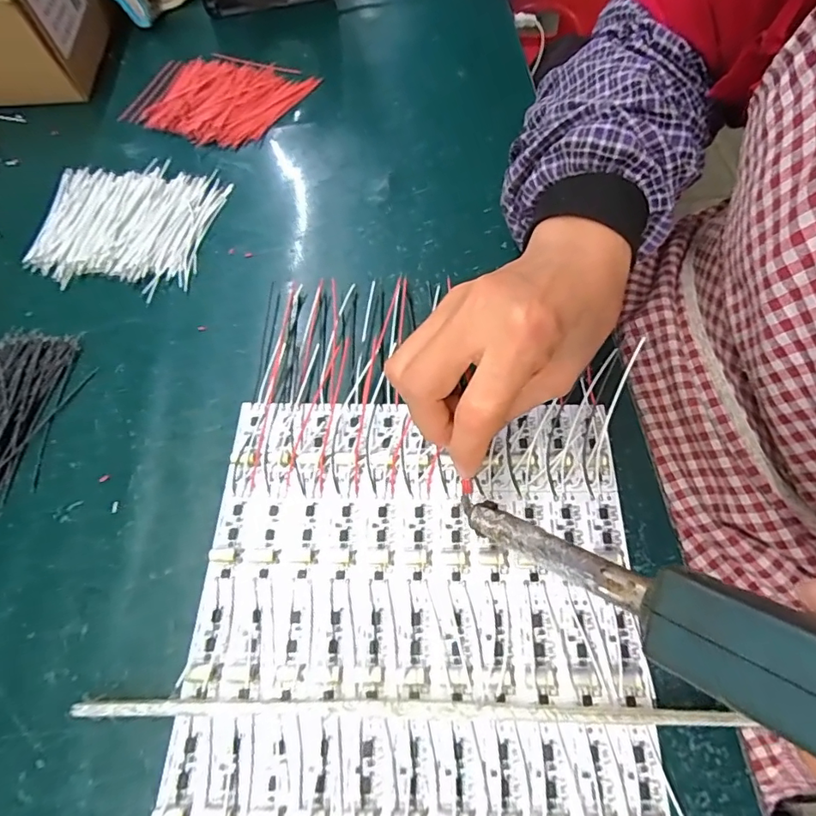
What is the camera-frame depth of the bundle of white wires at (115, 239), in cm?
35.1
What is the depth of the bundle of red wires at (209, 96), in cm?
42.0
